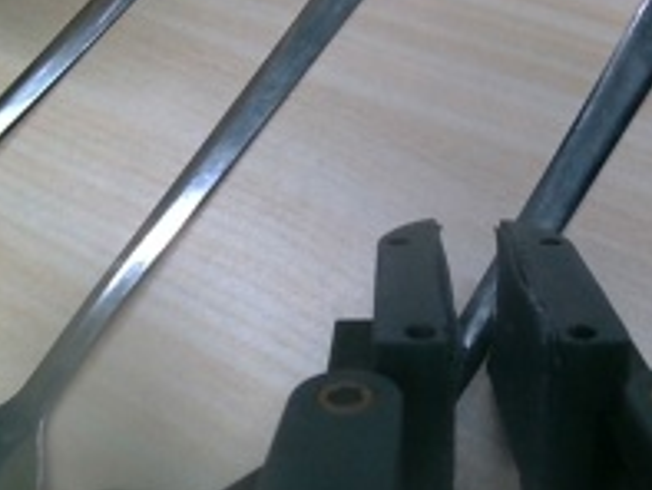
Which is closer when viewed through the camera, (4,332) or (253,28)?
(4,332)

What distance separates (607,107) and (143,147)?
0.09 metres

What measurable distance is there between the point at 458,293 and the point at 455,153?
1.46 inches

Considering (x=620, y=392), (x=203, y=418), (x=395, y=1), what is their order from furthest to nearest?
(x=395, y=1) → (x=203, y=418) → (x=620, y=392)

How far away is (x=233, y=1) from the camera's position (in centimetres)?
14.8

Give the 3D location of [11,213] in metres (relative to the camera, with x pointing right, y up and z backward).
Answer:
(-0.055, 0.006, -0.133)

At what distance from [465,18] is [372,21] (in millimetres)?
18

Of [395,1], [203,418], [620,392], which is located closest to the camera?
[620,392]

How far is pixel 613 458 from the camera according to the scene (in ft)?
0.23

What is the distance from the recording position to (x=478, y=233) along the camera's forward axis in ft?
0.39

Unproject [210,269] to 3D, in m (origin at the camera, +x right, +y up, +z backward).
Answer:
(-0.019, -0.004, -0.123)

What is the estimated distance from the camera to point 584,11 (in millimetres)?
137

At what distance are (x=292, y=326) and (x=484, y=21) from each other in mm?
71

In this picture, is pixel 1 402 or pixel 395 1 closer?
pixel 1 402

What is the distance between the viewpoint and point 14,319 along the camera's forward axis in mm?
124

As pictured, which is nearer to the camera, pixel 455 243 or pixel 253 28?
pixel 455 243

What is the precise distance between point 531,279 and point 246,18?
0.09 m

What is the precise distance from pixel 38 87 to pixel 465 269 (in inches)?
3.62

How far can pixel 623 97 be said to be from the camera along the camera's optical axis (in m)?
0.13

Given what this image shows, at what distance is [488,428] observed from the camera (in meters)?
0.10

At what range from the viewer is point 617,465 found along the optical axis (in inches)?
2.71

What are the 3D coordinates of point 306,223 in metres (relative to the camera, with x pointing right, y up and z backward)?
(-0.003, 0.004, -0.124)

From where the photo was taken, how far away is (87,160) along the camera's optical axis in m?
0.14
